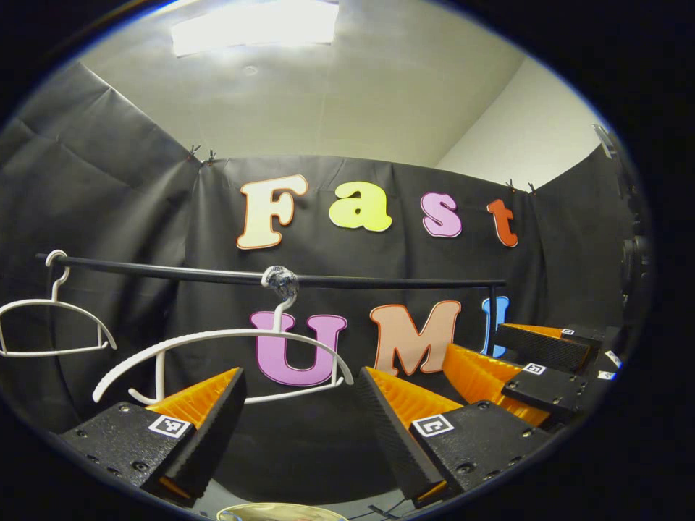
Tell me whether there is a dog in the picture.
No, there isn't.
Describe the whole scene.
White clothes hangers hang from a dark horizontal rail in front of black sheeting decorated with large colorful letters. Black and orange gripper fingers with small printed markers reach in from the bottom and right. A bright ceiling light shines above, and the round lens leaves dark corners.
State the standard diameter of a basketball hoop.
A standard basketball hoop is 18 inches, or about 46 centimeters, in diameter.
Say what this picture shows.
A fisheye view shows gripper fingers near white hangers on a dark rail, with colorful letters on a black backdrop.
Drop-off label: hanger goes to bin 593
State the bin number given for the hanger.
Bin 593
what is distance of the black rail at (x=391, y=282) to the camera
In mm, please.
Approx. 314 millimetres.
checking depth order, the spot at (x=334, y=342) or the spot at (x=477, y=261) nearer the camera?
The spot at (x=334, y=342).
